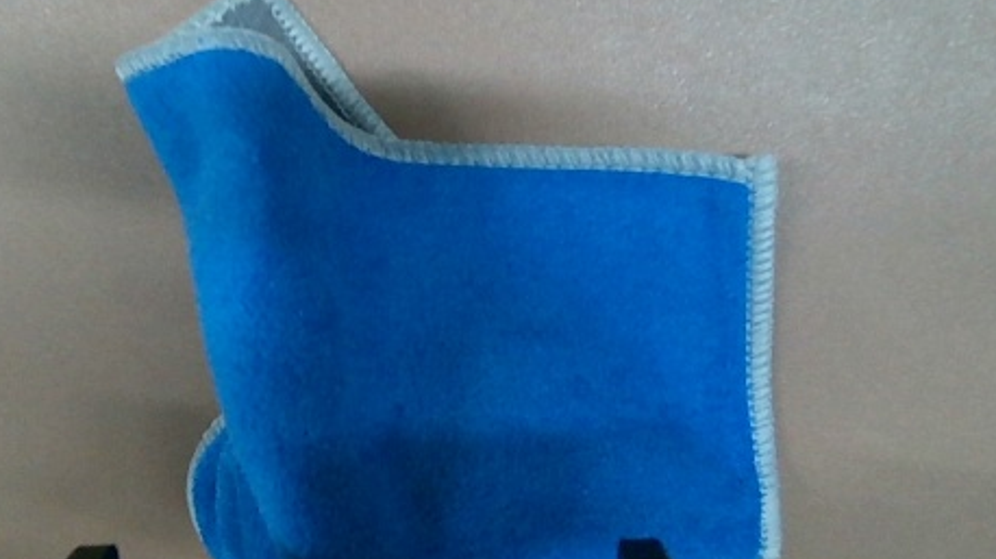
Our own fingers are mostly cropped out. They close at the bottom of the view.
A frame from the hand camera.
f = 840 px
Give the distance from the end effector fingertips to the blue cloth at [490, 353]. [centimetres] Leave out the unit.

6.1

